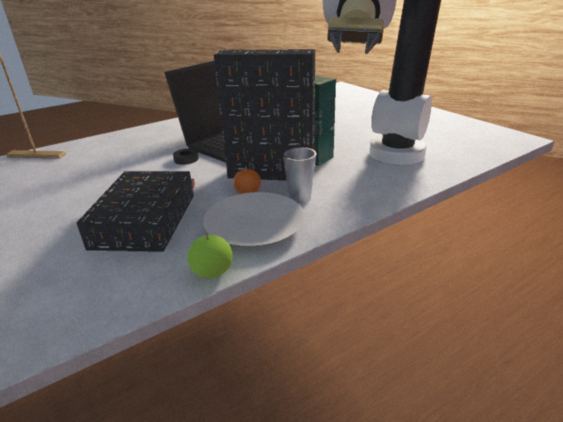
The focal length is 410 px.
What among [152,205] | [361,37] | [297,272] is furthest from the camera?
[297,272]

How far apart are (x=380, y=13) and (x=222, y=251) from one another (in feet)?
1.792

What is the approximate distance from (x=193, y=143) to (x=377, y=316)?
3.486 feet

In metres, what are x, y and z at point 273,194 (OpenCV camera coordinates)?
(-0.018, -0.035, 0.874)

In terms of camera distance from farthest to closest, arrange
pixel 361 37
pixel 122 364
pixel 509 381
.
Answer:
1. pixel 122 364
2. pixel 509 381
3. pixel 361 37

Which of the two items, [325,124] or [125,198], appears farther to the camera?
[325,124]

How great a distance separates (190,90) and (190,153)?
0.183 metres

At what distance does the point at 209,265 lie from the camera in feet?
2.098

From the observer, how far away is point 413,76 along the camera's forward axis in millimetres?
953

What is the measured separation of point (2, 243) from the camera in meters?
0.784

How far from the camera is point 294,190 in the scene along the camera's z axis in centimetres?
86.1

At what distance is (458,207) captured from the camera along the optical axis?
96.14 inches

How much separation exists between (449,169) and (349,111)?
50.6 centimetres

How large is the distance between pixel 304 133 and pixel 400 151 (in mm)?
264

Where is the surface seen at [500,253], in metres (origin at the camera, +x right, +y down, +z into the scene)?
(1.090, 0.213, 2.055)

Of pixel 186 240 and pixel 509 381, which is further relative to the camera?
pixel 509 381

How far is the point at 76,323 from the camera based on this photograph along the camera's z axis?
601mm

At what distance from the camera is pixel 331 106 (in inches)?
39.11

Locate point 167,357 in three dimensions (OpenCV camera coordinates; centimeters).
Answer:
(-43.6, 56.0, 157.6)

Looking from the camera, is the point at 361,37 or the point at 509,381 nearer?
the point at 361,37

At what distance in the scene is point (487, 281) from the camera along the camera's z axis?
1881mm

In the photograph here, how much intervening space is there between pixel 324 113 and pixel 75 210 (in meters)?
0.599

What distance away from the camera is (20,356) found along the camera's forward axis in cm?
55.2
